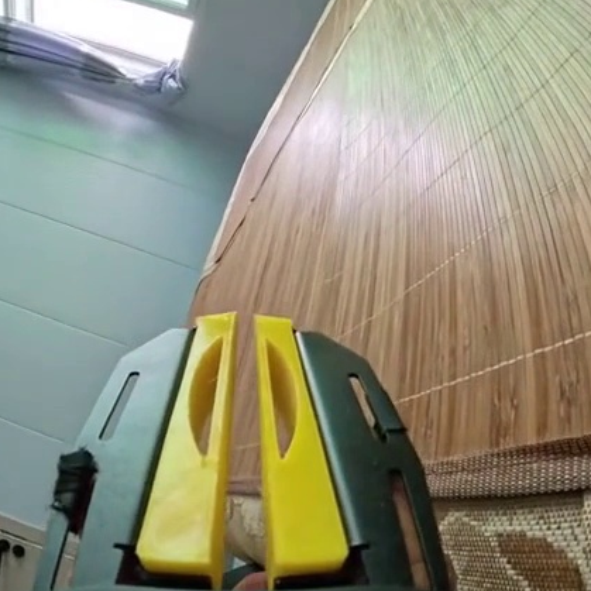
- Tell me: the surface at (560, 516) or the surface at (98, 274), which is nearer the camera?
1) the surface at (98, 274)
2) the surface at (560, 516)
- 2
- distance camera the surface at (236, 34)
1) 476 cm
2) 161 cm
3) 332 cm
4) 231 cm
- 4
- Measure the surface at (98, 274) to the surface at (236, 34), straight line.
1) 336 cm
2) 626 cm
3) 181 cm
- 3
